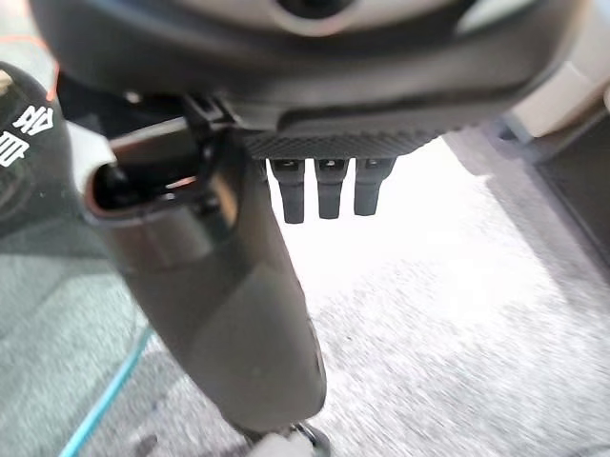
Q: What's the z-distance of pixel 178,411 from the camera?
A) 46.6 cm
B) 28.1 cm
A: A) 46.6 cm
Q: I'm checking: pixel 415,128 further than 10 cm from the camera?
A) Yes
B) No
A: B) No
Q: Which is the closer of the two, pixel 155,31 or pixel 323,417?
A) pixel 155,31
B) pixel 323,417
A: A) pixel 155,31
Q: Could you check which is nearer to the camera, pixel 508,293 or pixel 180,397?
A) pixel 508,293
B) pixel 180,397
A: B) pixel 180,397
